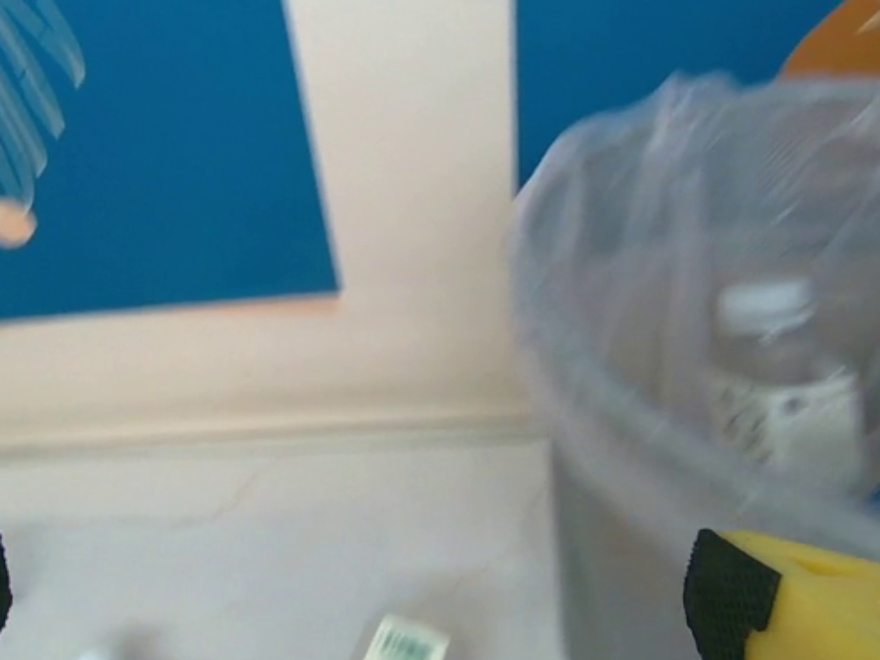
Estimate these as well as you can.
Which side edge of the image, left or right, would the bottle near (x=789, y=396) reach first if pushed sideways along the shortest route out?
right
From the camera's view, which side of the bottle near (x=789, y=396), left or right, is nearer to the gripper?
left
